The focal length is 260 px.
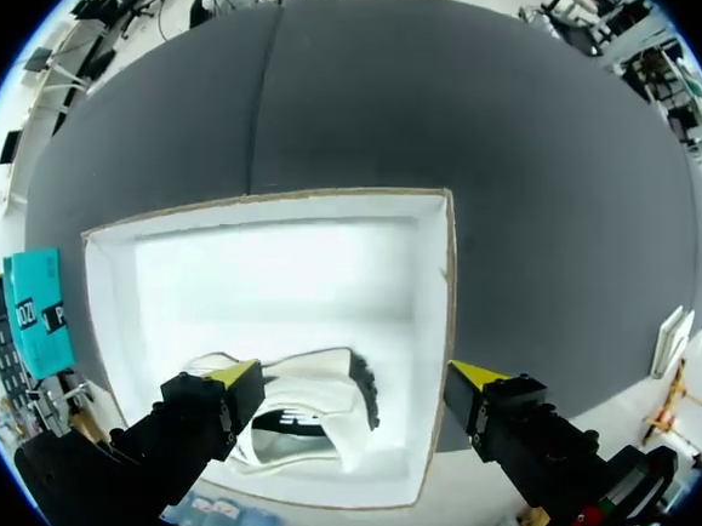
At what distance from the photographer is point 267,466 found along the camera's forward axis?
0.17 m

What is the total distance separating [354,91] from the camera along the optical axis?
0.24 metres

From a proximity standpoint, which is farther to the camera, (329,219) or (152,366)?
(152,366)

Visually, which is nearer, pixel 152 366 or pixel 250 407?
pixel 250 407

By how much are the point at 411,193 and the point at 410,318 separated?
0.15 m

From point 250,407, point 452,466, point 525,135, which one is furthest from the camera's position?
point 452,466

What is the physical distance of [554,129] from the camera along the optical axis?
22.8 cm

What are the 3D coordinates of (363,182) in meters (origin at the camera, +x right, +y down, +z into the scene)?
(0.012, -0.081, 0.248)

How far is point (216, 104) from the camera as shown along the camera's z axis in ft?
0.82

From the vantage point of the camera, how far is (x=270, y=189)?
9.98 inches

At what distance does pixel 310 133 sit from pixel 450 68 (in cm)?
19.6

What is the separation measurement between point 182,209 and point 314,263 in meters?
0.14

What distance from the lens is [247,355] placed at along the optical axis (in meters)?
0.26

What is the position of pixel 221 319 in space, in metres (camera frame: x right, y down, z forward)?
(-0.150, 0.064, 0.264)

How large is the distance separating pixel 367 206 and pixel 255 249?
0.448 ft

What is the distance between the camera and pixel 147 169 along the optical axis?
10.29 inches

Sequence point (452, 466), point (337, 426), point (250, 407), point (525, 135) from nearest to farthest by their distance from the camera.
point (250, 407) < point (337, 426) < point (525, 135) < point (452, 466)

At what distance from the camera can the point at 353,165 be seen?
0.25m

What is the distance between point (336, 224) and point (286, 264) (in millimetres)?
65

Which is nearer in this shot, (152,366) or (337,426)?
(337,426)

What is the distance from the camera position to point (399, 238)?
0.815 feet

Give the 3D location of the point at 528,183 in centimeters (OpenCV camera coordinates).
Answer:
(20.6, -9.5, 23.7)

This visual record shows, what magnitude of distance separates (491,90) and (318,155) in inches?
9.28
